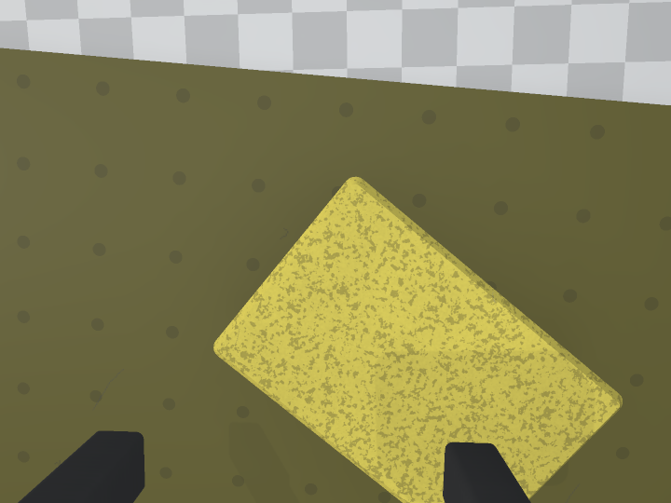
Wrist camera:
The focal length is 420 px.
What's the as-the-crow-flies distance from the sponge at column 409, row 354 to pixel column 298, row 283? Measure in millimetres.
35
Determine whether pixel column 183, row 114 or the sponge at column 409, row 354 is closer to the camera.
sponge at column 409, row 354
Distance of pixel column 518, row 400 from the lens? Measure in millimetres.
113
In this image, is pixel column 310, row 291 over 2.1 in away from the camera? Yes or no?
yes
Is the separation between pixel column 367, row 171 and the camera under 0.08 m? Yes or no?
no
